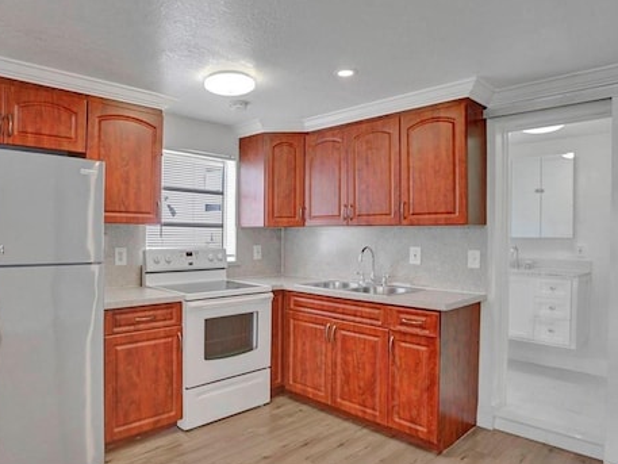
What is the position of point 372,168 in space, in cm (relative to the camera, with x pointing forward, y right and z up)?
(341, 46, 47)

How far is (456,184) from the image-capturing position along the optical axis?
3002mm

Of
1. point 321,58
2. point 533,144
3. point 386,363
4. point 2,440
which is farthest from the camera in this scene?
point 533,144

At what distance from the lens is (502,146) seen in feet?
10.7

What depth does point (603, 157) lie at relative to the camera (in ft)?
14.3

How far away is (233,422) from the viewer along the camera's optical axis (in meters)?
3.05

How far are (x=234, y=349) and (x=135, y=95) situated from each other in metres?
1.89

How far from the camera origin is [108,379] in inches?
98.6

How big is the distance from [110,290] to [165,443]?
3.64 ft

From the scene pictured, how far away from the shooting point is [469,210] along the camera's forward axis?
3.03m

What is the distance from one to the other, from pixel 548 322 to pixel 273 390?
2.65 meters

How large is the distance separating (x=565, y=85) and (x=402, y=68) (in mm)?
1012

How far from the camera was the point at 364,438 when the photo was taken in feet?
9.59

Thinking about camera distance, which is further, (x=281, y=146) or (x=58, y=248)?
(x=281, y=146)

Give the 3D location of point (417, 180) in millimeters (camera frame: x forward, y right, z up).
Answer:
(3161, 724, 345)

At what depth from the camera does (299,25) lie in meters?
2.06

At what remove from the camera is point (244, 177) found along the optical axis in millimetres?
4008

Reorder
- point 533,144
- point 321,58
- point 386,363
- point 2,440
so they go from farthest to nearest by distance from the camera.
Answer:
point 533,144 → point 386,363 → point 321,58 → point 2,440

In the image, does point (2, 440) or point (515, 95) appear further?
point (515, 95)

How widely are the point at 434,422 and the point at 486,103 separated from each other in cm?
207

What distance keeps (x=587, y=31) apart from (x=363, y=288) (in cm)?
218

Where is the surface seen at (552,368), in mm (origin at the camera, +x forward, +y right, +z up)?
(4496, 2310, -1317)

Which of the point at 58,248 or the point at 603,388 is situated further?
the point at 603,388
